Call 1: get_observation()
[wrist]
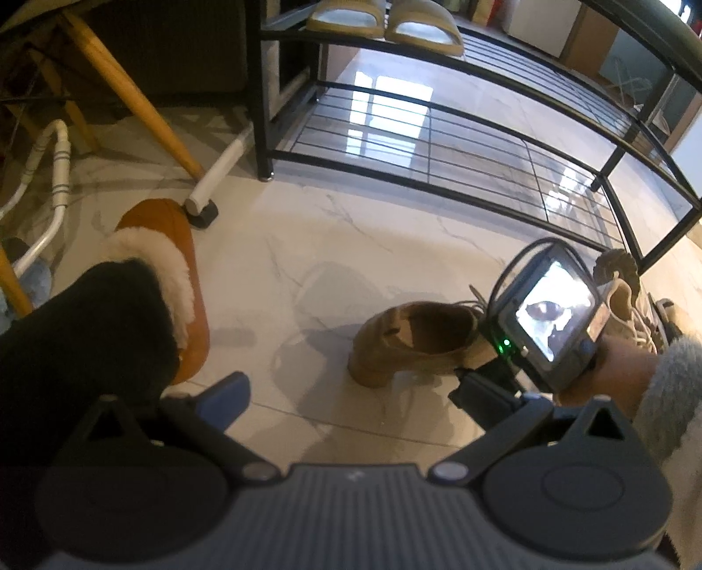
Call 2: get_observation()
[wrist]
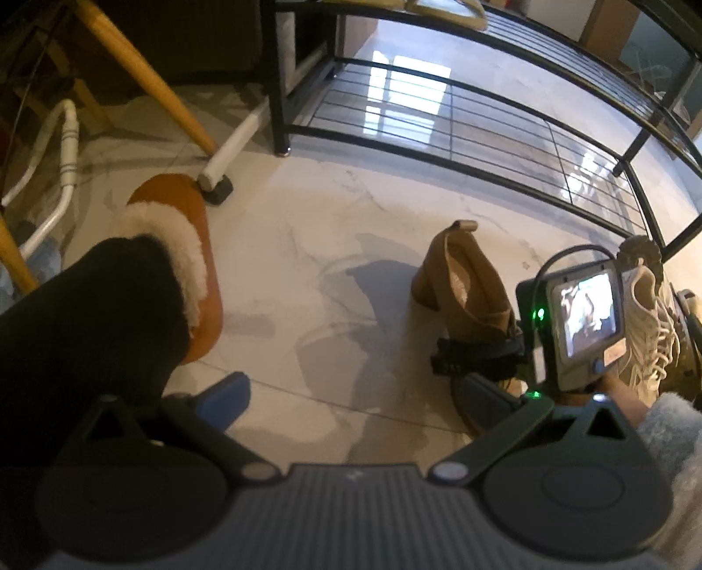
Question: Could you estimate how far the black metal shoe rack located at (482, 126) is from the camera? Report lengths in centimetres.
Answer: roughly 58 cm

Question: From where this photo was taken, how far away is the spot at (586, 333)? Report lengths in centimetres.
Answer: roughly 16 cm

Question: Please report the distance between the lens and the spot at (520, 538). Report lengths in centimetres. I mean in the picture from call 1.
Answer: roughly 4 cm

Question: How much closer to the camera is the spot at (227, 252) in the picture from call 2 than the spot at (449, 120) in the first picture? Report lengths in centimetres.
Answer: 28 cm

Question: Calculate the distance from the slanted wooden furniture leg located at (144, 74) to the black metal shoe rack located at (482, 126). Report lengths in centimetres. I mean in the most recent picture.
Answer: roughly 62 cm

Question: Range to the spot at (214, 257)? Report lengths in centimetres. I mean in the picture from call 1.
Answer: roughly 42 cm

